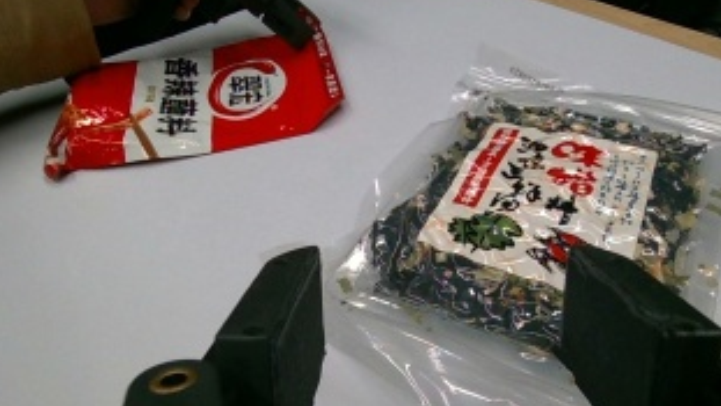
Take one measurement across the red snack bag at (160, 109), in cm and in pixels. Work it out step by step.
Real size ~ 20.7 cm
Edge pixels: (51, 136), (334, 67)
Apparent size = sqrt((334 - 51)**2 + (136 - 67)**2) = 291 px
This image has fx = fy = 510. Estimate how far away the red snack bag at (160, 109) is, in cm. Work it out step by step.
Depth = focal length * real size / apparent size = 510 * 20.7 / 291 = 36.3 cm
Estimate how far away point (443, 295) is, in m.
0.233
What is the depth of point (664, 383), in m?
0.070
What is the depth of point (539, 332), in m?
0.216
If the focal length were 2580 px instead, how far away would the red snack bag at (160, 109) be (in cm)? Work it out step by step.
Depth = focal length * real size / apparent size = 2580 * 20.7 / 291 = 183.5 cm
